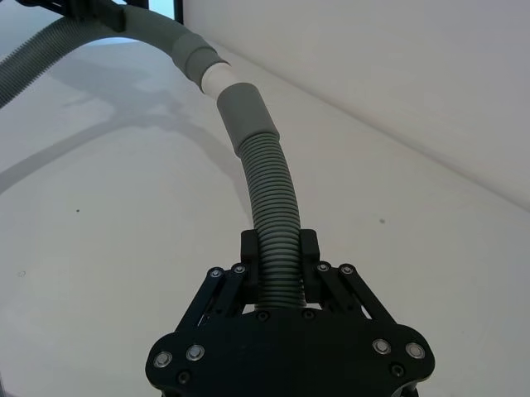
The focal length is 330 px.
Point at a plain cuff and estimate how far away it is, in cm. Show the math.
Location: (244, 117)
Endpoints: (225, 126), (265, 107)
Size in the image = sqrt((265 - 225)**2 + (126 - 107)**2) = 44 px
Real size ~ 2.7 cm
Distance = focal length * real size / size in the image = 330 * 2.7 / 44 = 20.3 cm
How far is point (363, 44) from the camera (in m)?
0.425
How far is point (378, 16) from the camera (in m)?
0.393
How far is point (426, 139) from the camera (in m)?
0.423
